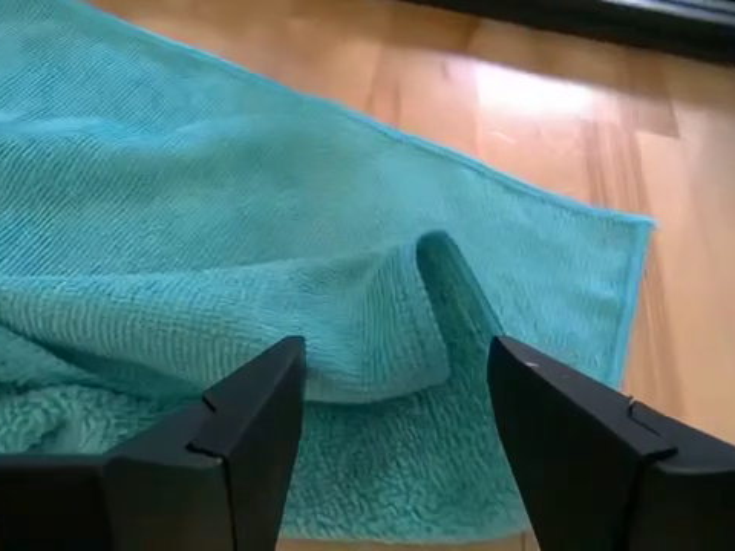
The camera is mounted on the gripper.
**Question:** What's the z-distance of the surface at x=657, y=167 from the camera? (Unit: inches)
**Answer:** Around 8.4 inches

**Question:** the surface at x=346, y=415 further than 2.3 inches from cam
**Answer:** Yes

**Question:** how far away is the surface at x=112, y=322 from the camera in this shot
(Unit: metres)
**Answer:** Around 0.119 metres

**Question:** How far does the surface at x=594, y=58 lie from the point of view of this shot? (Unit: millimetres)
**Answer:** Around 252 millimetres

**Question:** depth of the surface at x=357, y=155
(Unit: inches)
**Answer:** Around 7.6 inches

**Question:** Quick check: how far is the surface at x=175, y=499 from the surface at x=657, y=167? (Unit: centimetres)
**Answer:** Around 23.1 centimetres

